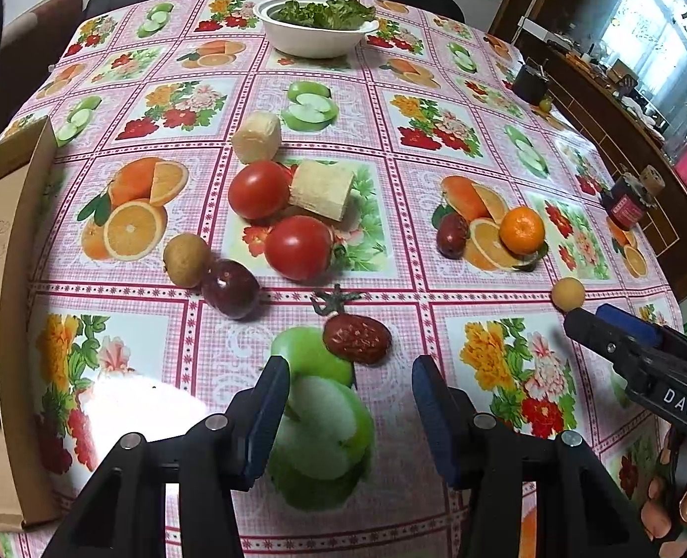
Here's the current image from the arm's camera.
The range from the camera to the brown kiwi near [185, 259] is 13.0 centimetres.
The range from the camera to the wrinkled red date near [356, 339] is 13.3 centimetres.
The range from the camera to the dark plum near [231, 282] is 12.8 centimetres.
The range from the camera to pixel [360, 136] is 22.9 centimetres.
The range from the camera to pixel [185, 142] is 19.5 centimetres.
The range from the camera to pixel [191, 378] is 12.5 centimetres.
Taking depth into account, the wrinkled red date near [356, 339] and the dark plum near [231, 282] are 6.1 centimetres apart.
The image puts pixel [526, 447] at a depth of 6.6 centimetres.
